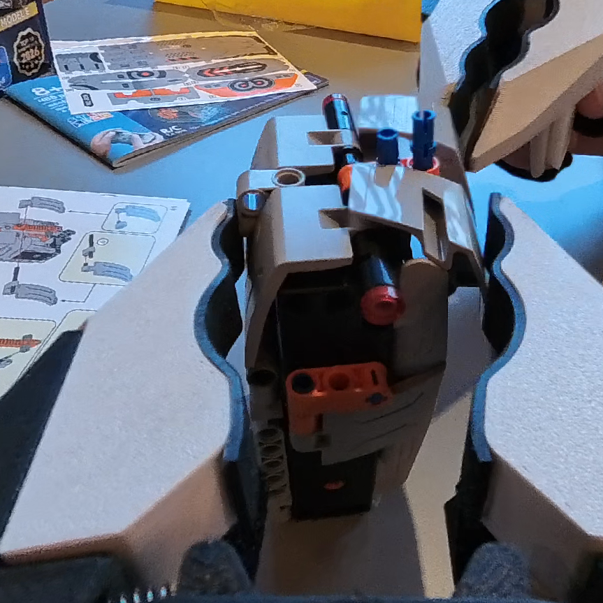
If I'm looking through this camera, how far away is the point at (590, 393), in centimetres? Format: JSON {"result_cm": 7.6}
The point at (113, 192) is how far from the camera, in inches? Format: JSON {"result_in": 12.3}
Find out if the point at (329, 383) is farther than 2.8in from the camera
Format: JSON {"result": true}
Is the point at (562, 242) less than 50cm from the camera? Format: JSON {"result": true}
